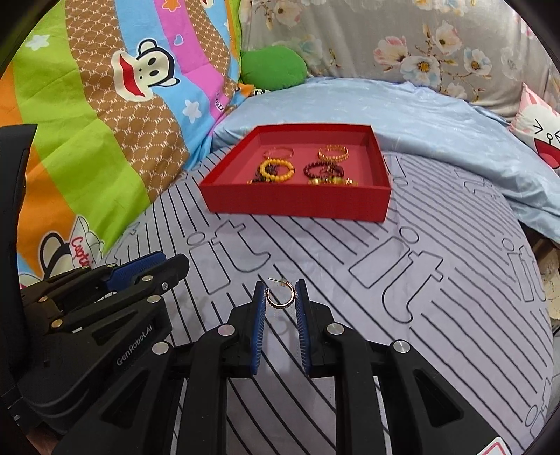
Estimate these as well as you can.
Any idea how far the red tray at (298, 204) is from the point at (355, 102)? About 0.54 metres
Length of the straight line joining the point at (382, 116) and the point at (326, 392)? About 0.57 metres
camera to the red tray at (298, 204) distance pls About 0.26 metres
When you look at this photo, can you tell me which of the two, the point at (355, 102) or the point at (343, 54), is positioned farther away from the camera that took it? The point at (343, 54)
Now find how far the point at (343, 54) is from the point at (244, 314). About 1.23 metres
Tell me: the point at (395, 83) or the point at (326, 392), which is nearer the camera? The point at (326, 392)
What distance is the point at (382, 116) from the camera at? About 0.45 metres
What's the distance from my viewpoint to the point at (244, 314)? About 0.09 metres
